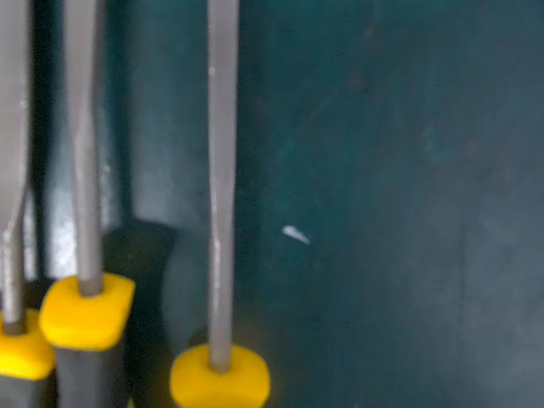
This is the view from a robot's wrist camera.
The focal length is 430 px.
Operator: What's the depth to the spot at pixel (47, 153)? Report lengths in centimeters.
Robot: About 6.7 centimeters.
Operator: The spot at pixel (514, 315): how much farther than the spot at pixel (4, 140)? Report lengths in centimeters.
Robot: About 2.3 centimeters.
Operator: Checking: how far is the spot at pixel (395, 235) from the spot at pixel (369, 168)? Report lengths in centimeters.
Robot: About 1.2 centimeters.
Operator: Tell me the distance from the viewpoint to the spot at pixel (395, 235). Report lengths in centimeters.
Robot: About 7.8 centimeters.
